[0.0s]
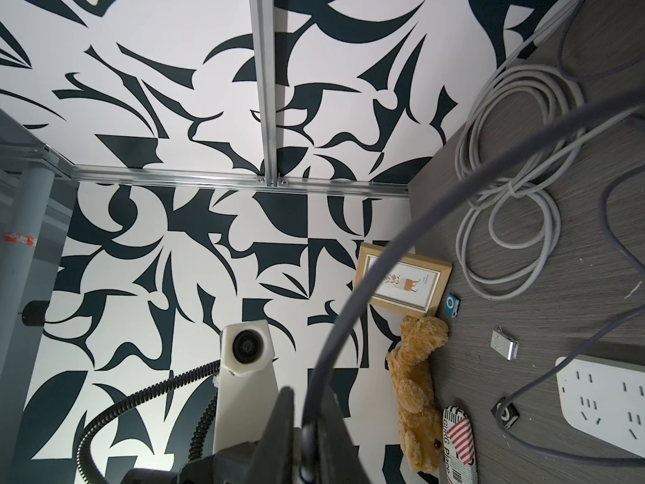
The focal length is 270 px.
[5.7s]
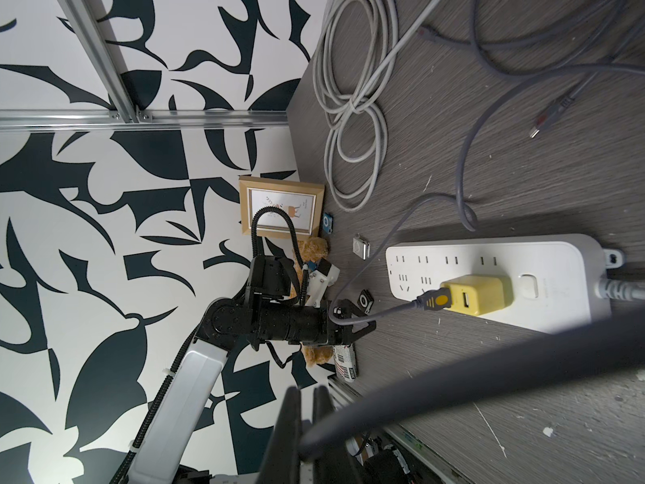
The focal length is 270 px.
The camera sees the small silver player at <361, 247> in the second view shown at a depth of 0.504 m.
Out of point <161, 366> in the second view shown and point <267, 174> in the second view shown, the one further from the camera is point <267, 174> in the second view shown.
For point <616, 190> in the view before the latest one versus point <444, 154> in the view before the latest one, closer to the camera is point <616, 190> in the view before the latest one.
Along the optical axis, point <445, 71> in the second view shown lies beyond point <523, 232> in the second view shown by 0.045 m.
